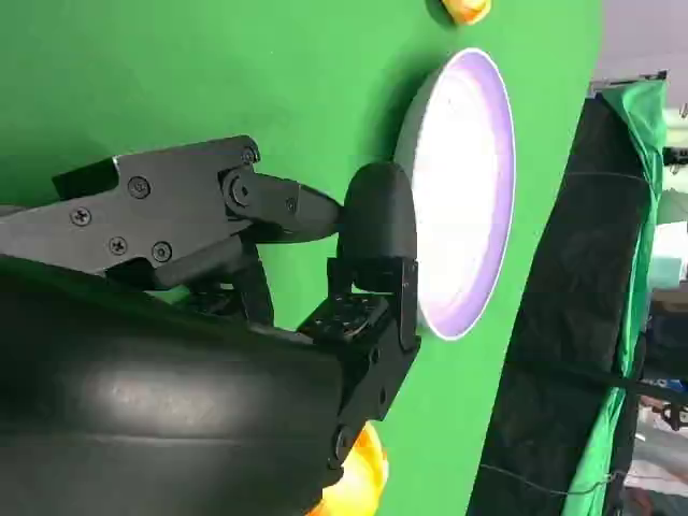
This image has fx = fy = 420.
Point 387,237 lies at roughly 0.13 meters from the camera.
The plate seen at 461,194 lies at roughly 0.33 meters from the camera.
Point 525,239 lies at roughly 0.52 meters from the camera.
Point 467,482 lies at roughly 0.46 meters from the camera.
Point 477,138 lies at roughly 0.34 meters from the camera.
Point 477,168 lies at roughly 0.34 meters from the camera.
